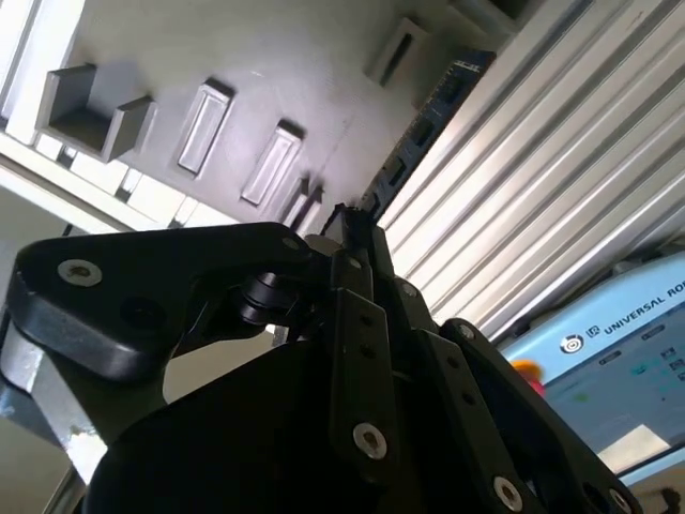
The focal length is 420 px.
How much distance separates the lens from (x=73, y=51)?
23.8 cm

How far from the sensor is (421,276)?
0.324 metres

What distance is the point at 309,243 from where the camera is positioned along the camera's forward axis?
0.128 meters

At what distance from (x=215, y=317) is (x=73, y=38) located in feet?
0.758

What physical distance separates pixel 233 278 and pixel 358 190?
196mm

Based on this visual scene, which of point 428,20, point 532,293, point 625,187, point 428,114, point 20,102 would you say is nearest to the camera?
point 428,114

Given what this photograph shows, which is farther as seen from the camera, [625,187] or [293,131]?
[625,187]

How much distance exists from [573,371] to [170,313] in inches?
13.80

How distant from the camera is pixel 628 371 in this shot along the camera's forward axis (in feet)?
1.115

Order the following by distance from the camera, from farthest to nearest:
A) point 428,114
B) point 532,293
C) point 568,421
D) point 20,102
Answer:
point 568,421
point 532,293
point 20,102
point 428,114

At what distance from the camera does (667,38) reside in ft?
0.812

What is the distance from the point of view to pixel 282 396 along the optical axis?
7.4 centimetres

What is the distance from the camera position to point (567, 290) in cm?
33.4

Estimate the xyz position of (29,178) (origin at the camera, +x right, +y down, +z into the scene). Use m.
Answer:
(-0.208, -0.052, 0.279)

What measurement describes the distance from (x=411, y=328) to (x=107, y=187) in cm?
25.6

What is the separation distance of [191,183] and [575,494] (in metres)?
0.259

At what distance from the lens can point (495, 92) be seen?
0.260m

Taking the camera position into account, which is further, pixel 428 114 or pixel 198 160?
pixel 198 160

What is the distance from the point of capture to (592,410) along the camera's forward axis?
36.1cm

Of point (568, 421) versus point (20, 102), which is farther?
point (568, 421)

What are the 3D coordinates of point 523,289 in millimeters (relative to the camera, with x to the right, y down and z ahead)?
(144, 26, 332)

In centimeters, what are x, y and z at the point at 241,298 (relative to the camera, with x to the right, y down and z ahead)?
(-2.4, 1.0, 10.4)

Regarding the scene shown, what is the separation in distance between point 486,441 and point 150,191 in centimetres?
27.2
